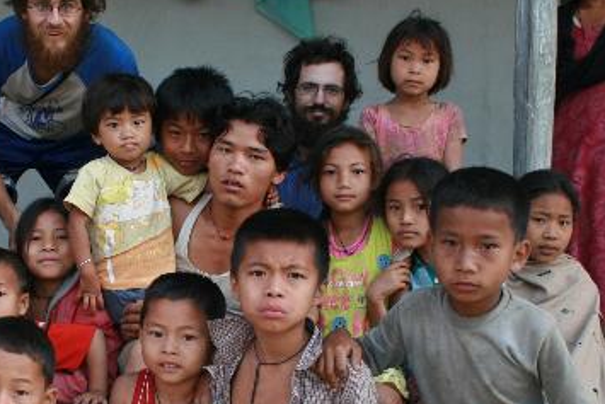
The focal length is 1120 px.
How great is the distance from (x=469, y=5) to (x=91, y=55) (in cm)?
263

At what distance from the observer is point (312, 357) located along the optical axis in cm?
257

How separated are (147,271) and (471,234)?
1.17 meters

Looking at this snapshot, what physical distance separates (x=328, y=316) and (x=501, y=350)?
31.4 inches

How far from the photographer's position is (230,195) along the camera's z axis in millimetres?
3379

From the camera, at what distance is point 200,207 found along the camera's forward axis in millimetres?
3558

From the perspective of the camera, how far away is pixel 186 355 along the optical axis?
267cm

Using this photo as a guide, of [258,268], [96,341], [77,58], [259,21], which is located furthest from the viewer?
[259,21]

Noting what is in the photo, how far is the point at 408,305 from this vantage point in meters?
2.85

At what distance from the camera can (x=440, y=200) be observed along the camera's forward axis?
277 centimetres

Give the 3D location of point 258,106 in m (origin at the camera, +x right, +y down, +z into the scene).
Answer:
(-0.14, -0.29, 3.42)

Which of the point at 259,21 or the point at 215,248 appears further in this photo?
the point at 259,21

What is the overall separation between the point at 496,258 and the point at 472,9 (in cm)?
339

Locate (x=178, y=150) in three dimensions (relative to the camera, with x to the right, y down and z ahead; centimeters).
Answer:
(-41, -17, 365)

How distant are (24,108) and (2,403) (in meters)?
1.70

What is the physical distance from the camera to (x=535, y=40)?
367cm

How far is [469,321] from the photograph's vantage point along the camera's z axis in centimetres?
275

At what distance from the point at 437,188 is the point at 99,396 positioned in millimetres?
1097

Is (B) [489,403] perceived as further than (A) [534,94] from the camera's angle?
No

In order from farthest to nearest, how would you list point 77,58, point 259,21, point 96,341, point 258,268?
point 259,21 → point 77,58 → point 96,341 → point 258,268

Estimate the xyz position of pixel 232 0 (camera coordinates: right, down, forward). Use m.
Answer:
(-0.36, -1.02, 5.73)

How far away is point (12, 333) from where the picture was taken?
2.57 m
